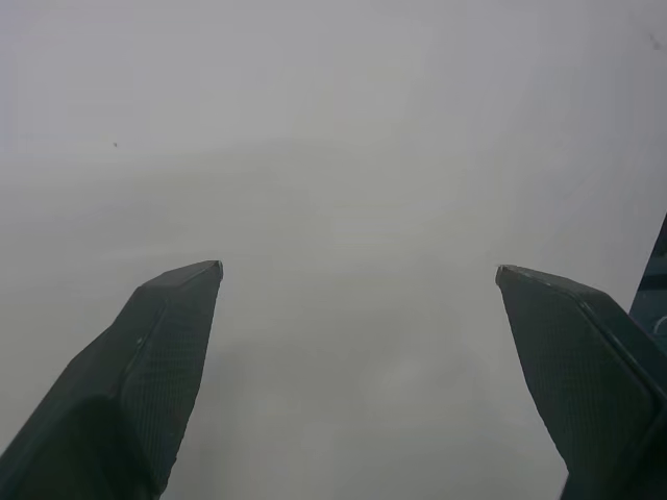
From the camera's point of view, is the spot at pixel x=125, y=443 more than 12 centimeters away?
Answer: No.
From the camera's point of view, is the spot at pixel x=612, y=383 more than 9 centimeters away?
Answer: No.
From the camera's point of view, is the spot at pixel x=143, y=288 more than 3 centimeters away?
Answer: Yes.
From the camera's point of view, is the spot at pixel x=176, y=316 more than 3.3 centimeters away?
Answer: Yes.
From the camera's point of view, is the spot at pixel x=545, y=369 more than 10 centimeters away?
Answer: No.
